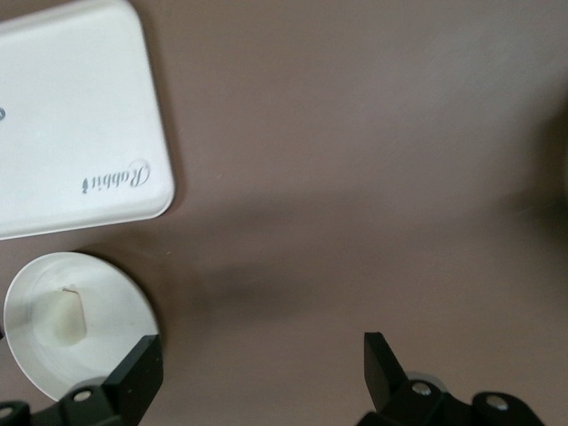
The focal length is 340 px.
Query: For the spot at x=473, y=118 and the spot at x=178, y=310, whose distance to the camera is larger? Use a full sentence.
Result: For the spot at x=473, y=118 versus the spot at x=178, y=310, the deeper object is the spot at x=178, y=310.
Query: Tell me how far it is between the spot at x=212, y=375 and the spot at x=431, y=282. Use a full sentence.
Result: As the crow flies, the spot at x=212, y=375 to the spot at x=431, y=282 is 0.261 m.
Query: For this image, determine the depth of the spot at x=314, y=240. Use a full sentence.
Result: The spot at x=314, y=240 lies at roughly 0.342 m from the camera.
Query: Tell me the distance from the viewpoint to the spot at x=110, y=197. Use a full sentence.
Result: From the look of it, the spot at x=110, y=197 is 0.368 m from the camera.
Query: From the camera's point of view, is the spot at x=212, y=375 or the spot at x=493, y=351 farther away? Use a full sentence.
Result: Of the spot at x=493, y=351 and the spot at x=212, y=375, the more remote from the camera is the spot at x=212, y=375.
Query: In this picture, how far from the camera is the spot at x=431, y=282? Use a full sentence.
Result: The image puts the spot at x=431, y=282 at a depth of 0.330 m.
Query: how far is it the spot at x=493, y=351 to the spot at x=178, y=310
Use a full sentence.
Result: Taking depth into account, the spot at x=493, y=351 and the spot at x=178, y=310 are 0.327 m apart.
